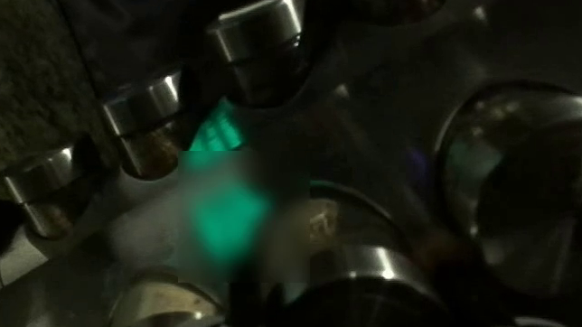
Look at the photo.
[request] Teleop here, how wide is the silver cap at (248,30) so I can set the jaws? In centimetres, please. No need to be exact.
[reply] 2 cm.
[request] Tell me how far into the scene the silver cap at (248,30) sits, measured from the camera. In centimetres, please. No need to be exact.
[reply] 25 cm.
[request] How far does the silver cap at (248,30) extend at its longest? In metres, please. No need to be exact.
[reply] 0.04 m.
